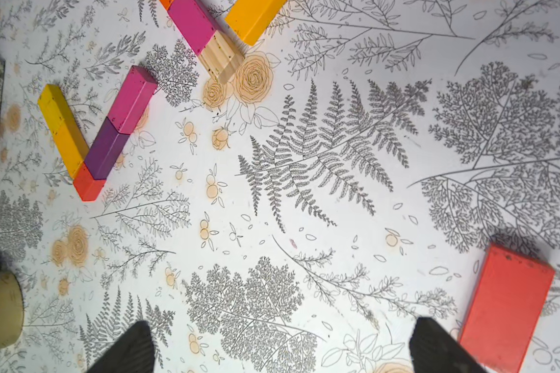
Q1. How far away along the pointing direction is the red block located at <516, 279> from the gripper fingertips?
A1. 6.7 centimetres.

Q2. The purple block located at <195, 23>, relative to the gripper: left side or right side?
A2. From what I can see, left.

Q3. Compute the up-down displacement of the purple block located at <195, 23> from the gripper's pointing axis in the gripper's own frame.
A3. A correction of 5.1 centimetres up.

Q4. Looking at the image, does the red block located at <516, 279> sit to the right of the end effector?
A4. Yes

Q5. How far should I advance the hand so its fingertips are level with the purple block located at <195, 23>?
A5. About 24.4 centimetres, forward only.

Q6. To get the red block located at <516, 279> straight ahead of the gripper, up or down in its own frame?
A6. Shift down.

